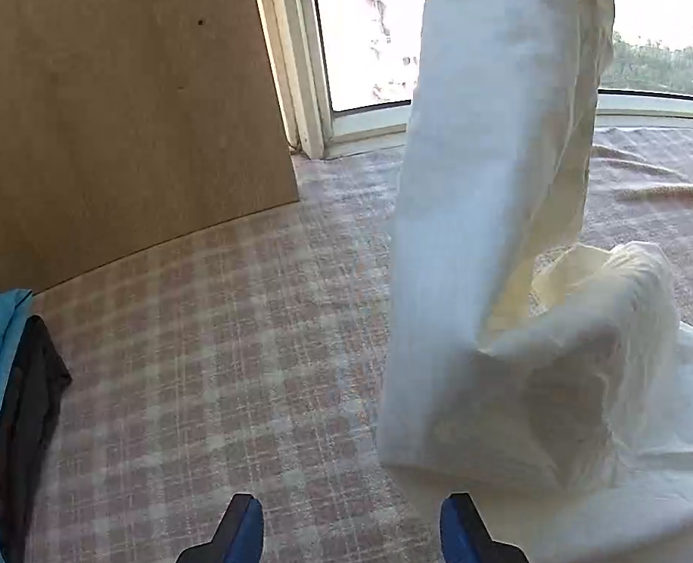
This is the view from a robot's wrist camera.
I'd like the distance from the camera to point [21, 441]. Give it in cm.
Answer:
27.5 cm
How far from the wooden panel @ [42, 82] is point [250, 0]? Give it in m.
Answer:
0.192 m
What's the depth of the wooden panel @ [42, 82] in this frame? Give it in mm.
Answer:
322 mm
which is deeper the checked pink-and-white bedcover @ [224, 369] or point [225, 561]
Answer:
the checked pink-and-white bedcover @ [224, 369]
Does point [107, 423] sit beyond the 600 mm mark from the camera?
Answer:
no
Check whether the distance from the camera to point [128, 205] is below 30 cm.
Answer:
no
